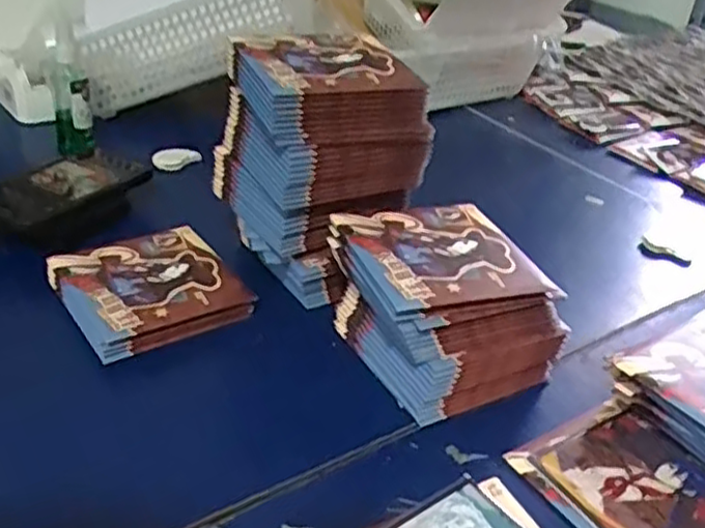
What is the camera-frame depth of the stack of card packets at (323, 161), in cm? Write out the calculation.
Edges: (323, 34), (323, 306)
Real size across the view ~ 21.4 cm
Size in the image = 306 - 34 = 272 px
Focal length ~ 740 px
Distance = focal length * real size / size in the image = 740 * 21.4 / 272 = 58.2 cm
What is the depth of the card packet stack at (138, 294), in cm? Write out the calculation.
Edges: (45, 261), (256, 300)
Real size across the view ~ 16.4 cm
Size in the image = sqrt((256 - 45)**2 + (300 - 261)**2) = 215 px
Distance = focal length * real size / size in the image = 740 * 16.4 / 215 = 56.4 cm
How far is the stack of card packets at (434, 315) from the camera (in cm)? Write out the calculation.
Edges: (333, 326), (569, 328)
Real size across the view ~ 16.8 cm
Size in the image = sqrt((569 - 333)**2 + (328 - 326)**2) = 236 px
Distance = focal length * real size / size in the image = 740 * 16.8 / 236 = 52.7 cm
